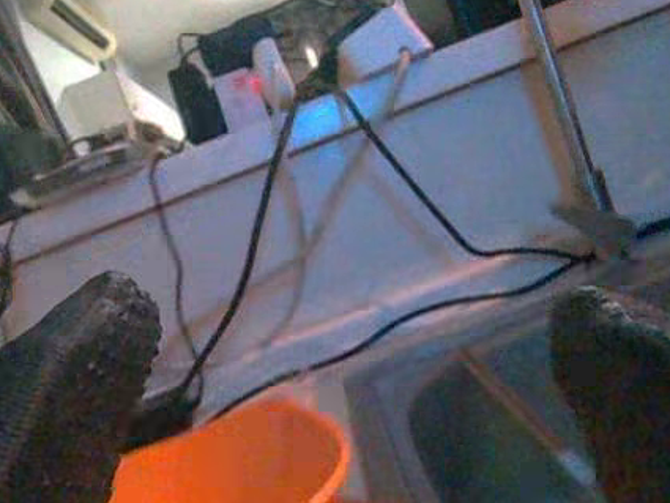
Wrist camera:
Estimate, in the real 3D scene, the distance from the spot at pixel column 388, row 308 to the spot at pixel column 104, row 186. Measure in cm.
29.3 centimeters
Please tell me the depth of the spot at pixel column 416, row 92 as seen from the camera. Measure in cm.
59.2 centimeters
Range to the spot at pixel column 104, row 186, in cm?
57.7 centimeters
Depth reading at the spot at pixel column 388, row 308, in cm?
62.6 centimeters
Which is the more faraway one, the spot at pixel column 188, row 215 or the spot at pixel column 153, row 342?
the spot at pixel column 188, row 215
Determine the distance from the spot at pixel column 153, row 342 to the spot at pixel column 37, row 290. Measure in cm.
56.0 centimeters
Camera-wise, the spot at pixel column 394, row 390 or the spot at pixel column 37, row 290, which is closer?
the spot at pixel column 394, row 390
